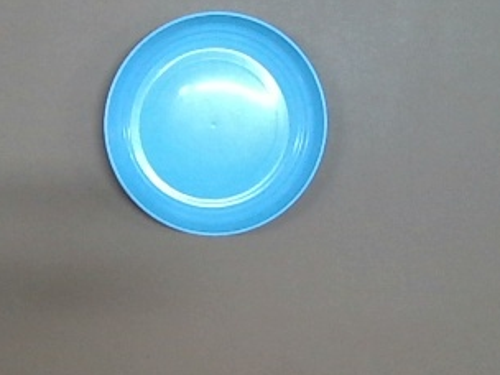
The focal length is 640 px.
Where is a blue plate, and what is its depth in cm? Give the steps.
Location: (216, 114)
Edge pixels: (104, 123), (326, 123)
Apparent size = 326 - 104 = 222 px
Real size: about 19.7 cm
Distance = focal length * real size / apparent size = 640 * 19.7 / 222 = 56.8 cm
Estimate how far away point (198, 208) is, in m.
0.588
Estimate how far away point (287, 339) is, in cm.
61.7
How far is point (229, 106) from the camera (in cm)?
57.9
